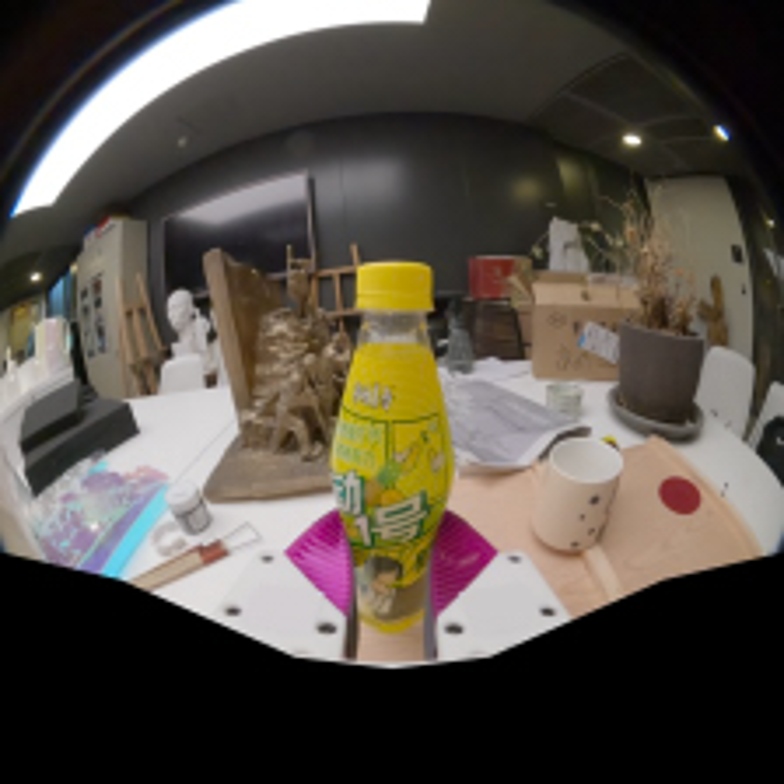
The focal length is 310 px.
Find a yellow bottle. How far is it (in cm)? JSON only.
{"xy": [393, 460], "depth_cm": 10.1}
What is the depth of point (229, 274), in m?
0.46
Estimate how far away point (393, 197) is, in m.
2.09
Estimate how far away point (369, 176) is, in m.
2.02
